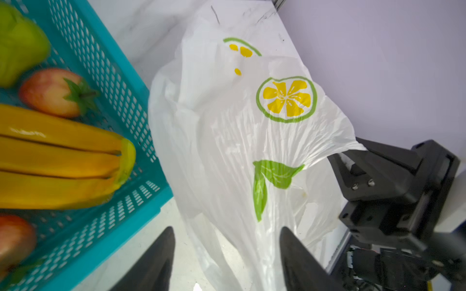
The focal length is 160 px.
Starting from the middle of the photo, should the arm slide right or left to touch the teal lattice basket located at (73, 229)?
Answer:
left
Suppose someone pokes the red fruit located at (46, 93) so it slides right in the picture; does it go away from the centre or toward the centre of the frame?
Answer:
toward the centre
